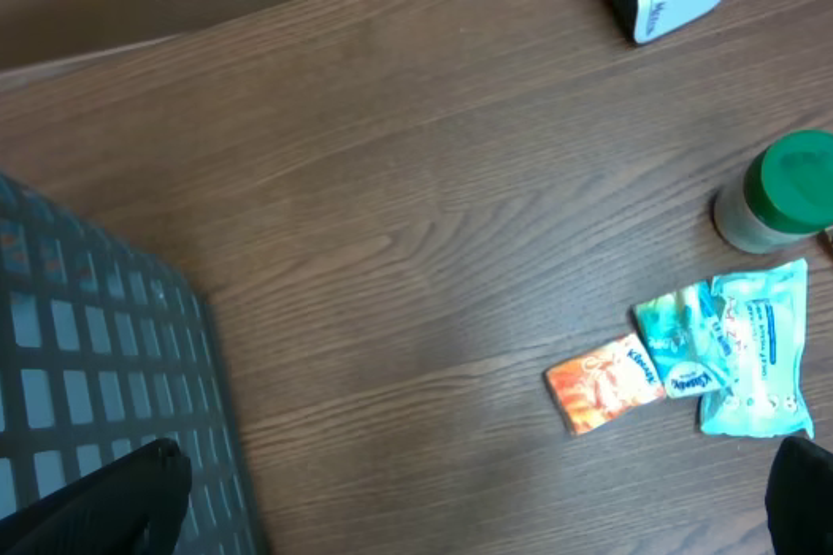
If a scanner read the photo column by column starting from the right, which would it reach first: the jar or the orange packet @ x=606, y=381?
the jar

From the viewpoint of someone facing the lens, which side is the jar on when compared to the orange packet @ x=606, y=381, right or left?
left

In a NumPy image array indexed as img[row, col] with row 0 at the top, is the row index of the orange packet @ x=606, y=381 larger than that of the jar?
yes

